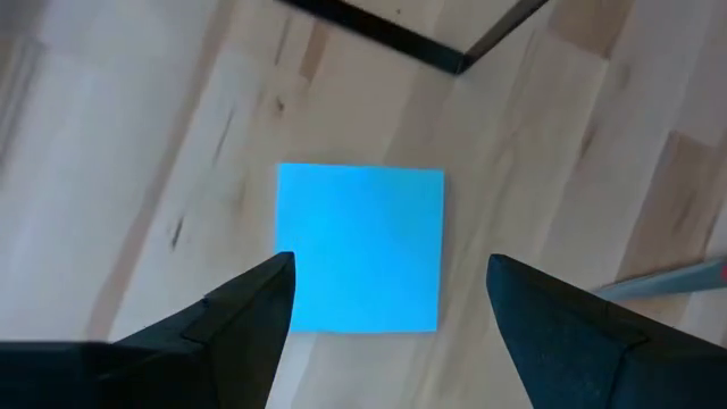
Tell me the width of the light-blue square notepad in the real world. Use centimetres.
approximately 7.8cm
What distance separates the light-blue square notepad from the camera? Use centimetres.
approximately 17.4cm
